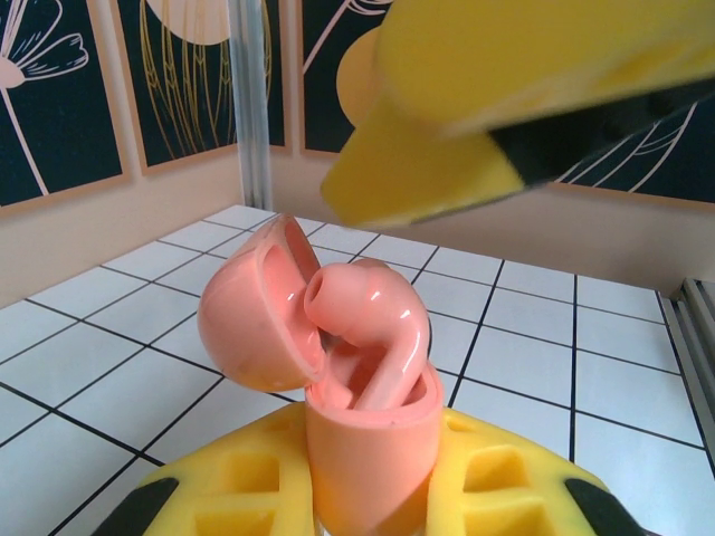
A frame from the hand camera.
Which is closest to the camera between point <63, 278> and point <36, 441>? Format: JSON
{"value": "point <36, 441>"}
Along the viewing direction, how far away is point <75, 428> in cm? No need to be exact. Format: JSON
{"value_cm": 35}
I want to know how far point <581, 407> is from point <36, 441>. (Unit: cm) No need to be exact. Format: JSON
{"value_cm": 45}
How far does the camera sit from point <581, 407> in cm? No need to be exact. Format: JSON
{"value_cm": 39}
Now find how far point <101, 362> is from point <63, 278>. (Unit: cm) No need to be exact. Format: JSON
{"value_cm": 20}
Tell me which of point <101, 362> and point <312, 298> sits nearer to the lens. Format: JSON
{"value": "point <312, 298>"}
